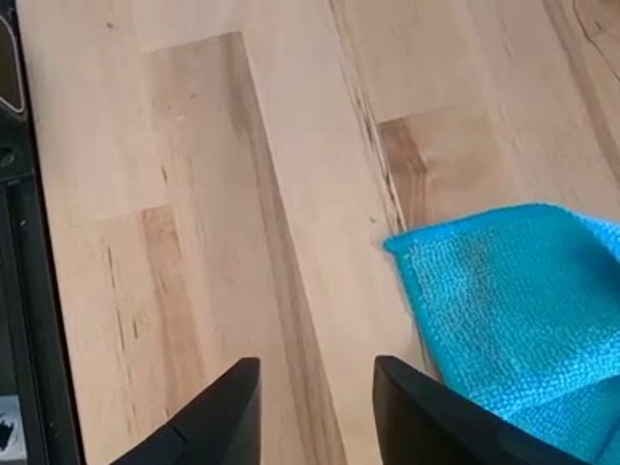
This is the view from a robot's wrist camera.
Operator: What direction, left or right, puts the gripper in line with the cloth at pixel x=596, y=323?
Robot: Looks like right.
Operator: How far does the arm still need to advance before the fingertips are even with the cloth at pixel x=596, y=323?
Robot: 64 millimetres in the pointing direction.
